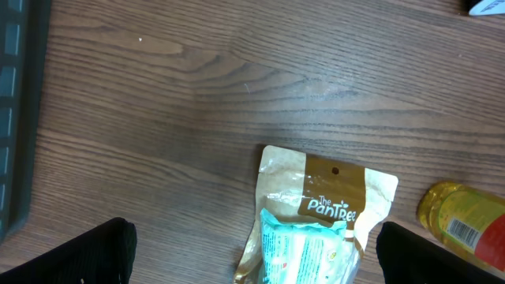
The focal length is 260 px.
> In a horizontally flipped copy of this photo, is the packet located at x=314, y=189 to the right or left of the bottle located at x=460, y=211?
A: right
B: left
A
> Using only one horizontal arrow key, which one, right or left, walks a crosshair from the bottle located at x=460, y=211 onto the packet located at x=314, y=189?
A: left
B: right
A
